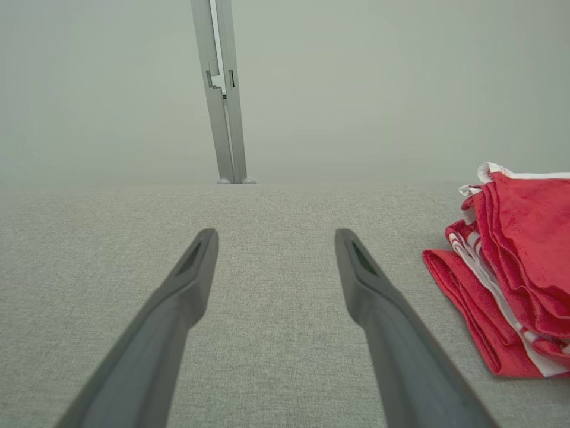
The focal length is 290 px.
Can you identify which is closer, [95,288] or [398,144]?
[95,288]

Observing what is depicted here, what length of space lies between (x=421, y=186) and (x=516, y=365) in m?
0.29

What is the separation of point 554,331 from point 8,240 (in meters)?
0.54

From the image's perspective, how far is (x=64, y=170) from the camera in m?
0.78

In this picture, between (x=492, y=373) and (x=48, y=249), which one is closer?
(x=492, y=373)

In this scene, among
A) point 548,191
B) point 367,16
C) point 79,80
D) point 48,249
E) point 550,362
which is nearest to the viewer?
point 550,362

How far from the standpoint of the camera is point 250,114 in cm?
69.0

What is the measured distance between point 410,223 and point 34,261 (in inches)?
17.08

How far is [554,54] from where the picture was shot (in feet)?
1.98

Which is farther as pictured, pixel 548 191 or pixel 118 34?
pixel 118 34

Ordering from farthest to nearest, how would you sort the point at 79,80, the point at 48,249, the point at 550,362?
1. the point at 79,80
2. the point at 48,249
3. the point at 550,362

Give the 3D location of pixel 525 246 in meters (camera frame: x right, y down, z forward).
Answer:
(0.188, 0.025, 0.239)

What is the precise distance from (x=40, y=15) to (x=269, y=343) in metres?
0.82

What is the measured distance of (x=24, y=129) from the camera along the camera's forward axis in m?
0.72

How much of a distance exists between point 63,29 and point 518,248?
872mm

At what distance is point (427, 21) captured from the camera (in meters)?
0.58

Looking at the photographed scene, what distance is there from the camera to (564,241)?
0.24m

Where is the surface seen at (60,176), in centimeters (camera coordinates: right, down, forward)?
(-64.5, -10.7, 79.5)

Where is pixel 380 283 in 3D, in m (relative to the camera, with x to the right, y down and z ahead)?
(0.026, 0.019, 0.083)

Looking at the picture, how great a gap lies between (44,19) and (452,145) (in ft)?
3.17

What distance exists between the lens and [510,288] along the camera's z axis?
0.23m

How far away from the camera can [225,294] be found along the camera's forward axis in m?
0.26

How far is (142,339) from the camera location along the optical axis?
63mm
